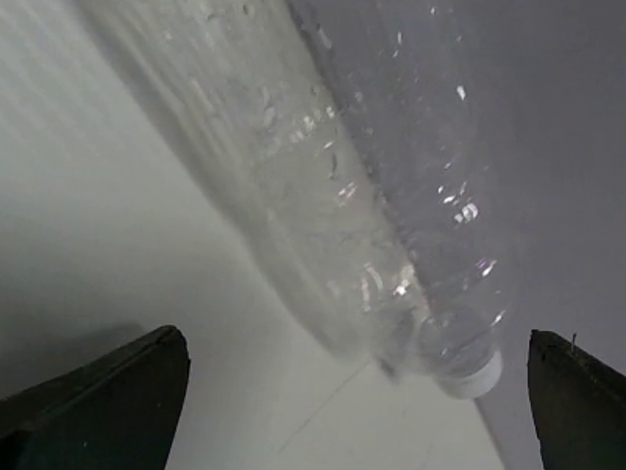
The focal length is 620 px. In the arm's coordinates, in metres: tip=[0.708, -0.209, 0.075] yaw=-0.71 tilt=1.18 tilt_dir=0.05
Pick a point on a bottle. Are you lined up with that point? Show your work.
Bottle: pixel (275, 28)
Where the gripper would land, going straight down: (208, 315)
Offset right in the picture ≈ 0.018 m
Offset up in the picture ≈ 0.079 m
Picture right, in the arm's axes = (cos(yaw), sin(yaw)) = (cos(-0.71), sin(-0.71)) = (0.758, -0.652)
Picture up, in the arm's axes = (-sin(yaw), cos(yaw)) = (0.652, 0.758)
Move = offset right · picture right + offset up · picture up = 0.018 · (0.758, -0.652) + 0.079 · (0.652, 0.758) = (0.065, 0.048) m
New position = tip + move = (0.708, -0.209) + (0.065, 0.048) = (0.773, -0.161) m
Distance to move = √(0.065² + 0.048²) = 0.081 m
Lined up (within 0.02 m)? 0.081 ≥ 0.02, so no
